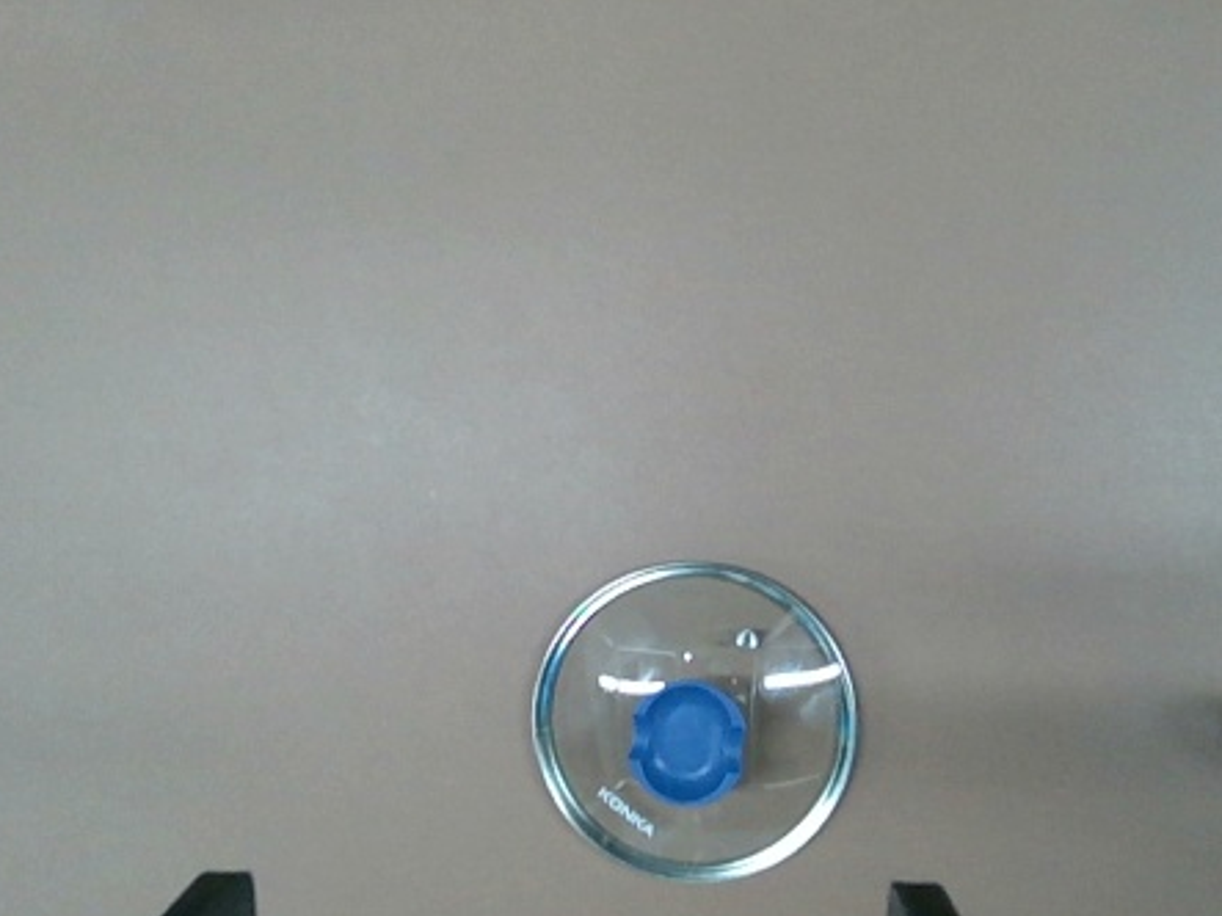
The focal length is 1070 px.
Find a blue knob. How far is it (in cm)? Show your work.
Location: (690, 732)
Opposite edges: (680, 805), (696, 681)
Span in the image = sqrt((696 - 680)^2 + (805 - 681)^2) = 125 px
Actual span: about 6.0 cm
Distance from the camera = focal length * actual span / span in the image = 1070 * 6.0 / 125 = 51.4 cm
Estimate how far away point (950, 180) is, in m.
0.56
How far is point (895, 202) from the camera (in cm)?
56.1
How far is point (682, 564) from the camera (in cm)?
57.5
